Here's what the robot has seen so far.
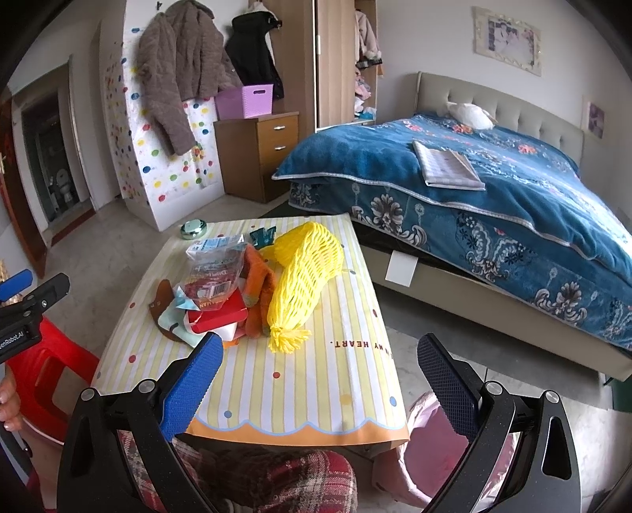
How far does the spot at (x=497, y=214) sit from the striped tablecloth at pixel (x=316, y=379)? 50.8 centimetres
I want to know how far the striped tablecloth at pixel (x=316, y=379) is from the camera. 27.6 centimetres
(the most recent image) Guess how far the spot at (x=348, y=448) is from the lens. 51.1 centimetres
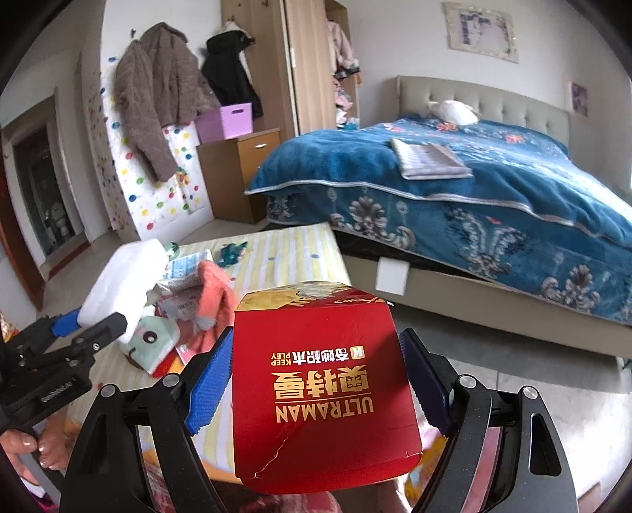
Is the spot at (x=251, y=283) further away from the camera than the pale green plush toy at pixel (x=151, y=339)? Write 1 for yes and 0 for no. 1
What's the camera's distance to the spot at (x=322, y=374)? 9.6 centimetres
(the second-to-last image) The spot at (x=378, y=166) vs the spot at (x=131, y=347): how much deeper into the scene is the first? 23.4 centimetres
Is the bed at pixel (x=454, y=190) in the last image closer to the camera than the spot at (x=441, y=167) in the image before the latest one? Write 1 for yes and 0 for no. 1
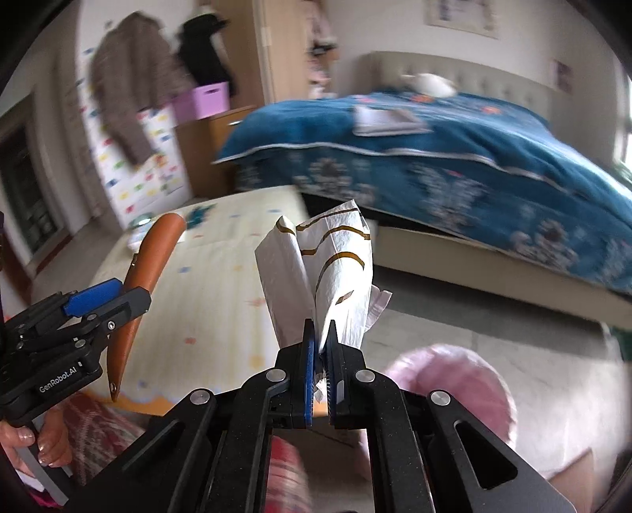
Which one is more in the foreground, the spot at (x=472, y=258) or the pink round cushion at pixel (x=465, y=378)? the pink round cushion at pixel (x=465, y=378)
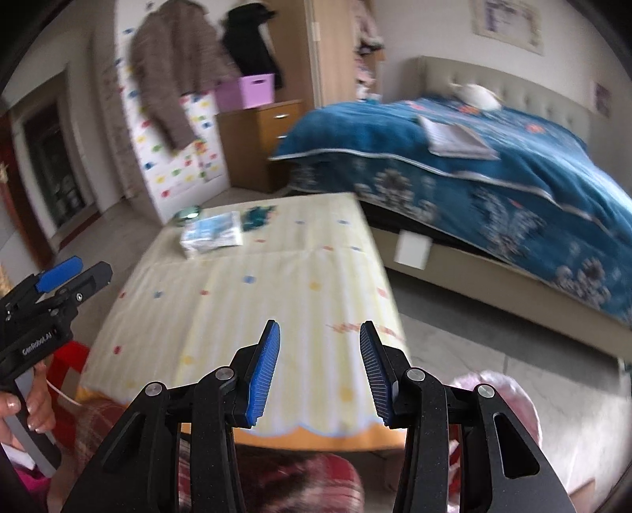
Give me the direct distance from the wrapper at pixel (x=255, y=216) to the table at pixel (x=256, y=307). 20.7 centimetres
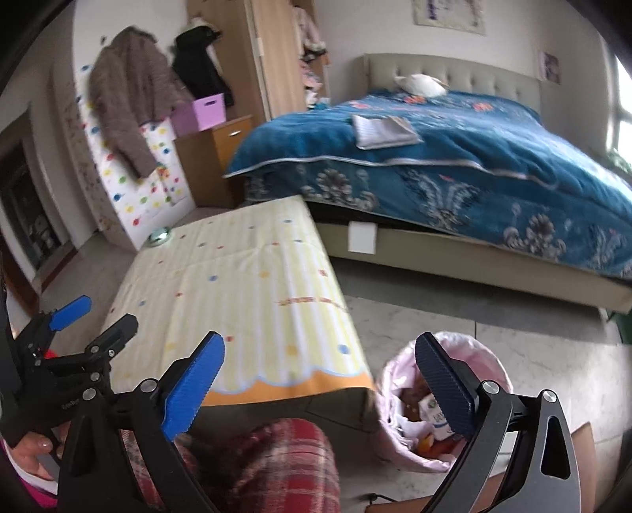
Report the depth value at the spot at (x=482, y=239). 53.9 centimetres
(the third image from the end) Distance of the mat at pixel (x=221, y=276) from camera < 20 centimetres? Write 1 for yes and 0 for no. 0
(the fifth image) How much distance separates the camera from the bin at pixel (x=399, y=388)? 44.3 centimetres
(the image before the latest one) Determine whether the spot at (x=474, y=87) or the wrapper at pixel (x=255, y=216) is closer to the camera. the wrapper at pixel (x=255, y=216)
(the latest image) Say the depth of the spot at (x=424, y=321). 74.6 centimetres
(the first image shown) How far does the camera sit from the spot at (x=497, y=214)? 43.5 centimetres
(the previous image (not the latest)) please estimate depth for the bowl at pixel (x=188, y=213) 48.4 centimetres
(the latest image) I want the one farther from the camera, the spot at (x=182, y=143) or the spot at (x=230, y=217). the spot at (x=182, y=143)
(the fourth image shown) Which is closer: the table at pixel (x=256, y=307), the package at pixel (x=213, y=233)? the table
